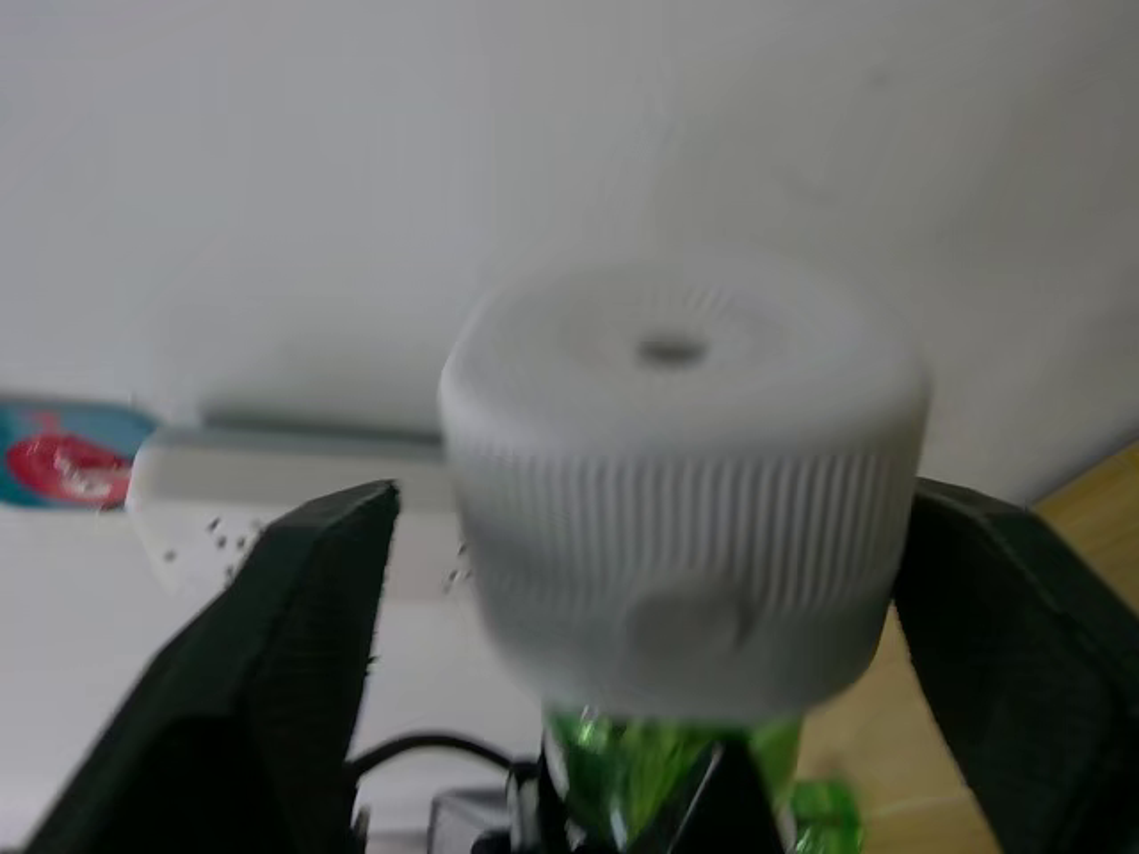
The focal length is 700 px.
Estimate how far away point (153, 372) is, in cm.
22.4
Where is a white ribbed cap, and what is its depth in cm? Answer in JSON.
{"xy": [686, 435], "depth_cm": 6.3}
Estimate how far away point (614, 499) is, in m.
0.066
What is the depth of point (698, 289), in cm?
9.4
